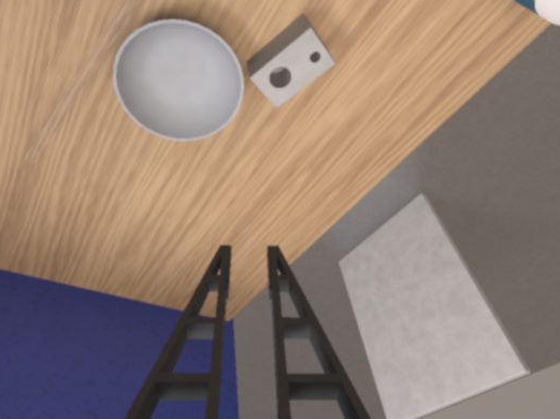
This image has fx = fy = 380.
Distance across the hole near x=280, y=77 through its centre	2.3 cm
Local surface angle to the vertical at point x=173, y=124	39 deg
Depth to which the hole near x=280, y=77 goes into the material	3.5 cm
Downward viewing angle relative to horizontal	44 deg
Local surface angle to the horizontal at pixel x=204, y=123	53 deg
